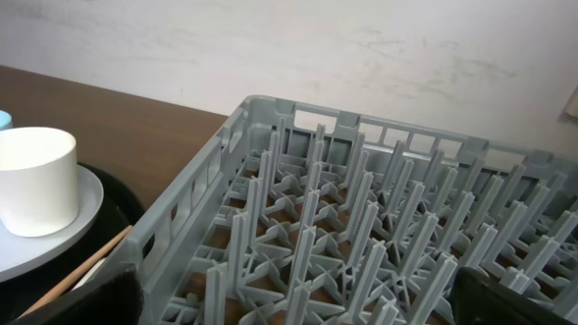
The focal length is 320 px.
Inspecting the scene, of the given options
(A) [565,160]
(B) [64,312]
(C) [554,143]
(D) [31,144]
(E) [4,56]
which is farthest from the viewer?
(E) [4,56]

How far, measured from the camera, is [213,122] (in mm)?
609

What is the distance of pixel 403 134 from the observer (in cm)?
51.9

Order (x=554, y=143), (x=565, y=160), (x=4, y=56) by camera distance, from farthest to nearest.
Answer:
(x=4, y=56) → (x=554, y=143) → (x=565, y=160)

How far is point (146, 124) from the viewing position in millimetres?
563

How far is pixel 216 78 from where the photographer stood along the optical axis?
618mm

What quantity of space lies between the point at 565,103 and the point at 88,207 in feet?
2.293

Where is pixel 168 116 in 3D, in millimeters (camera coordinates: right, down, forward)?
(-228, -87, 606)

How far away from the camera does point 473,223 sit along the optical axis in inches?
15.64

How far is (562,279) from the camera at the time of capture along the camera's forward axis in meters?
0.347

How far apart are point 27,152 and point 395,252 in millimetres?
381

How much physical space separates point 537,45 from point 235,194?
510 millimetres

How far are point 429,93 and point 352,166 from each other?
21.5cm

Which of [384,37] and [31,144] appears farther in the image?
[384,37]

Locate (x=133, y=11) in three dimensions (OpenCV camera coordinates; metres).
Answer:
(-0.288, -0.281, 0.594)

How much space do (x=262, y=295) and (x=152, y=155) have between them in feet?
0.985

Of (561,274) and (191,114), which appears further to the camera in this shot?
(191,114)

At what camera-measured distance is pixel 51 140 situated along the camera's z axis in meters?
0.305

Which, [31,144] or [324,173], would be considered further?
[324,173]

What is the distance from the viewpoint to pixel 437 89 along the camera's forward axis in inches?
21.36

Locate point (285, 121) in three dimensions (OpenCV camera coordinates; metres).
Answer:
(-0.006, -0.061, 0.474)

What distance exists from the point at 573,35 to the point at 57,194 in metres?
0.694

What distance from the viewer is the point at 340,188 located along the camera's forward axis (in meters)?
0.449
